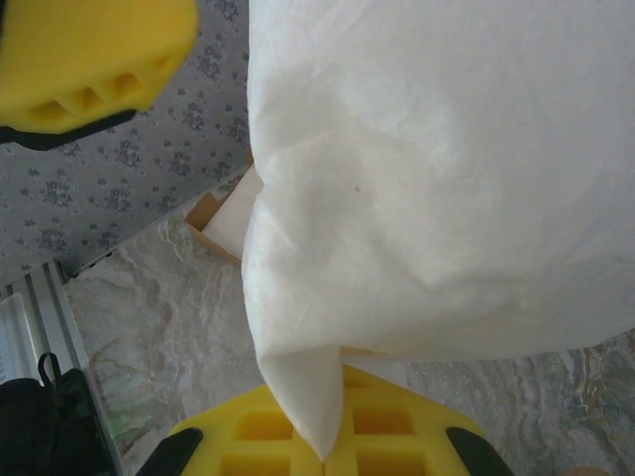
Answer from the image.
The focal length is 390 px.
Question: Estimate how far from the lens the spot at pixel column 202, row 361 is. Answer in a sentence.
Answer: The camera is 48.6 centimeters from the spot at pixel column 202, row 361.

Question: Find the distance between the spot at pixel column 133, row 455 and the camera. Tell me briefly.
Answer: Roughly 43.6 centimeters.

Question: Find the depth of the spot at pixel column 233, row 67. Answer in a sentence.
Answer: That's 60.7 centimeters.

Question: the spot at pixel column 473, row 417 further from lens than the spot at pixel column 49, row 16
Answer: Yes

